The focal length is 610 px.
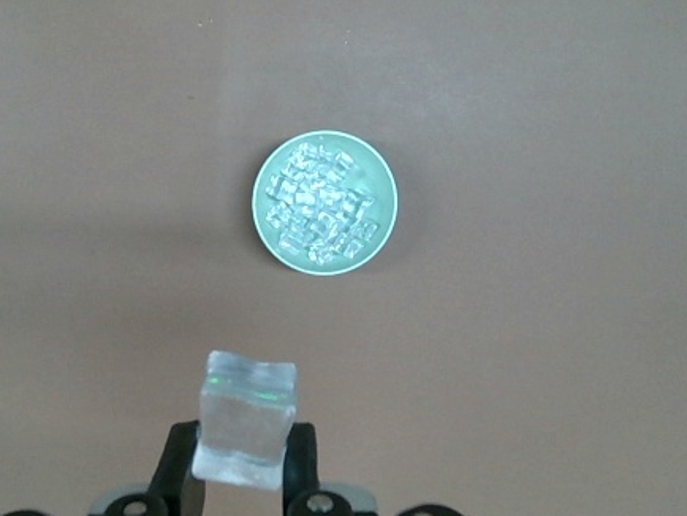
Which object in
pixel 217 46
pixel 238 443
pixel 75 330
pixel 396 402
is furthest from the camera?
pixel 396 402

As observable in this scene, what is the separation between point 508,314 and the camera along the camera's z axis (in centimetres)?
65.7

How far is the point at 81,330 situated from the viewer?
0.618 metres

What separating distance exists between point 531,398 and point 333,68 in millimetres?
401

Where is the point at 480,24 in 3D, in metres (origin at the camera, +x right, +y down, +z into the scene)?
(0.131, -0.226, 0.598)

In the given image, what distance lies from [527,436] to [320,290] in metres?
0.276

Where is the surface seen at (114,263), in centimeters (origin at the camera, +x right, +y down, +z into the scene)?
(-23.4, 0.6, 60.8)

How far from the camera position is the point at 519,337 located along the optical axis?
0.663 metres

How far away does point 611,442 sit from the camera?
69.6 centimetres

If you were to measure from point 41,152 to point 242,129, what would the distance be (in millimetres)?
203

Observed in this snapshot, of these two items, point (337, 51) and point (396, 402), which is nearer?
point (337, 51)

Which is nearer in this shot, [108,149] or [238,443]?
[238,443]

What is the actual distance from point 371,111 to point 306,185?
99 millimetres

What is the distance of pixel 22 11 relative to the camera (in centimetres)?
55.3

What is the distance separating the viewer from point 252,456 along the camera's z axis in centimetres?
14.5

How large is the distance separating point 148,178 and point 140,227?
0.051m

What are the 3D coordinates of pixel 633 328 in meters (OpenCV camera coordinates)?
(0.301, 0.073, 0.673)

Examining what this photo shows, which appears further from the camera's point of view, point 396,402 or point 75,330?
point 396,402

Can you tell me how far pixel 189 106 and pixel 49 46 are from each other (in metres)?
0.147

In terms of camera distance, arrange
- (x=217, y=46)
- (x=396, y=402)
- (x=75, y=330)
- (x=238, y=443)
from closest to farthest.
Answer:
(x=238, y=443), (x=217, y=46), (x=75, y=330), (x=396, y=402)

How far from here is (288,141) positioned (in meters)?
0.552

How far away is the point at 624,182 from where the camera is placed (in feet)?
2.104

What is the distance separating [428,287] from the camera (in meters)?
0.644
